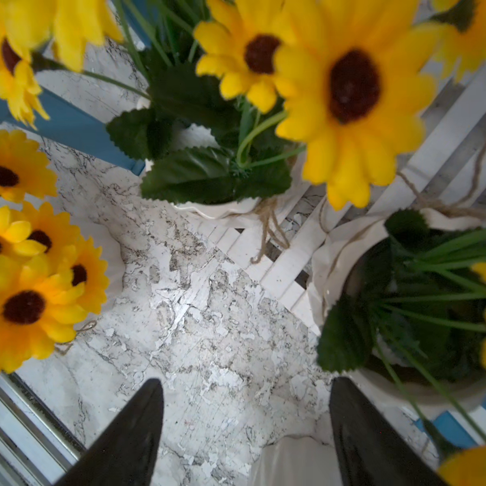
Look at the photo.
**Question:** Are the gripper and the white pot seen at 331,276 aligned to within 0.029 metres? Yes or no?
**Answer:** no

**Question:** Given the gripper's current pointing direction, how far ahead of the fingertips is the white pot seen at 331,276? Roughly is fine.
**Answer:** 5 centimetres more.

